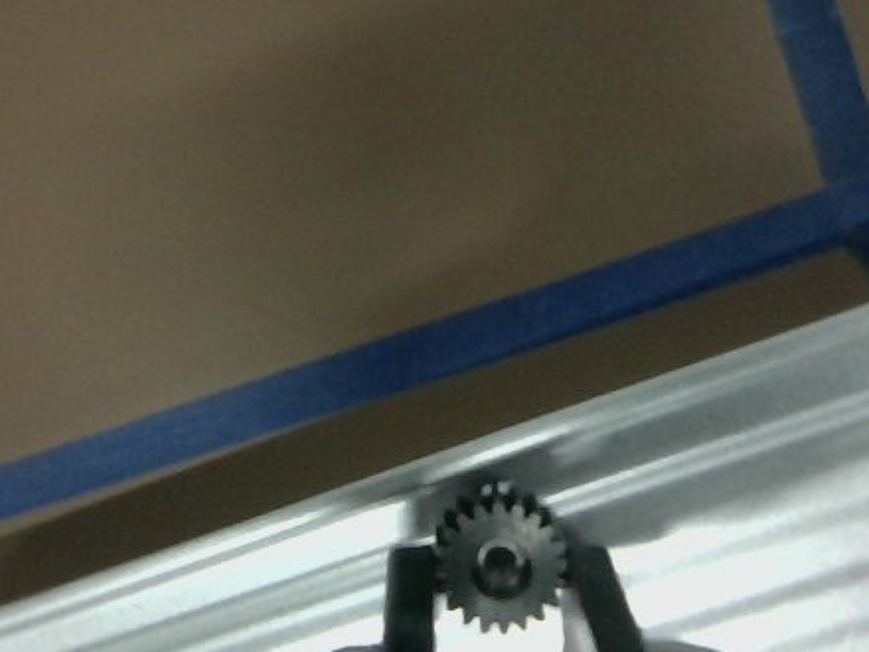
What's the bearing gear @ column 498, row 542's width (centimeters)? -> 2 cm
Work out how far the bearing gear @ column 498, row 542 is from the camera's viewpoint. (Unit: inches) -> 6 in
